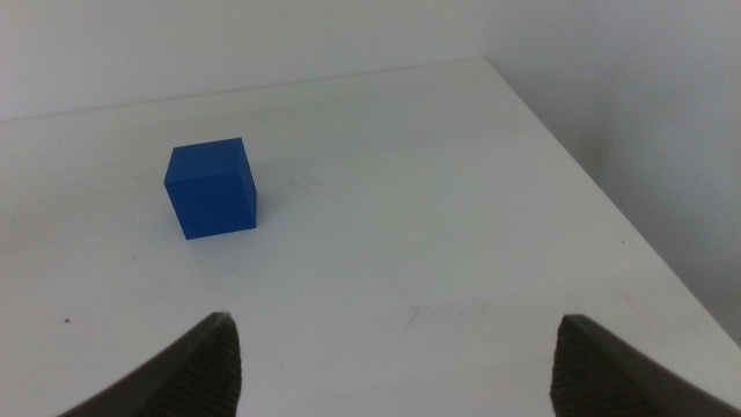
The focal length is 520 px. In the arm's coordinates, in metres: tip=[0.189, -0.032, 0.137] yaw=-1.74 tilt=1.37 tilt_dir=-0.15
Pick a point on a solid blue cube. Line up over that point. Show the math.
Solid blue cube: at (210, 183)
Going straight down, the gripper lands: below the picture
Error right in the picture ~ -0.125 m
Error up in the picture ~ 0.230 m
Picture right, in the arm's axes = (cos(yaw), sin(yaw)) = (cos(-1.74), sin(-1.74)) = (-0.168, -0.986)
Picture up, in the arm's axes = (-sin(yaw), cos(yaw)) = (0.986, -0.168)
Move = error right * picture right + error up * picture up = -0.125 * (-0.168, -0.986) + 0.230 * (0.986, -0.168) = (0.248, 0.085) m
Goal = tip + move = (0.189, -0.032) + (0.248, 0.085) = (0.437, 0.053) m
Distance to move = sqrt(0.248**2 + 0.085**2) = 0.262 m
Already lined up (within 0.02 m)? 0.262 >= 0.02, so no
